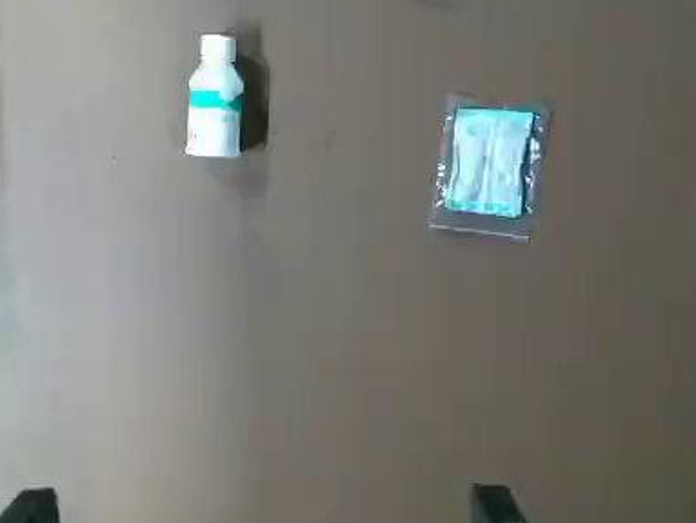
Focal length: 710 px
> What is the distance between the surface at <46, 482> and the disinfectant at pixel <213, 93>, measured point to point?
About 41.1 centimetres.
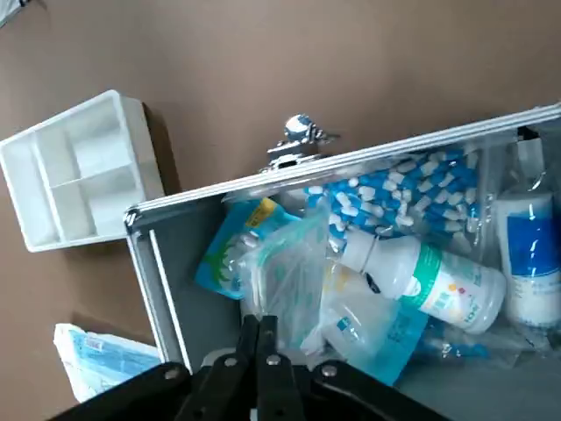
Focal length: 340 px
> What is the distance between the disinfectant at pixel <420, 274> and the surface at <81, 250>, measured point to point?
About 42.7 centimetres.
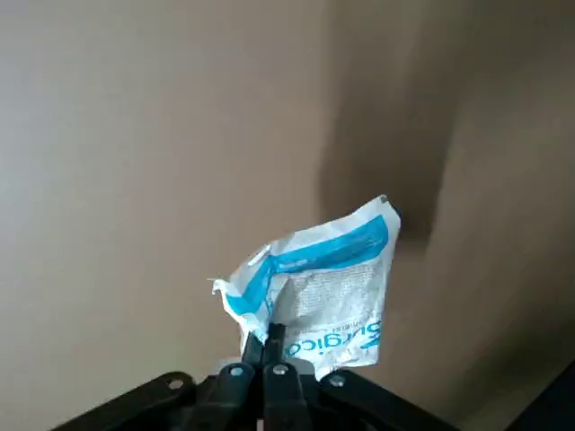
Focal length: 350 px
> What is the distance between the small white-and-blue packet at pixel <310, 283> and the surface at <353, 225>, measured point to point?
About 3.0 centimetres.
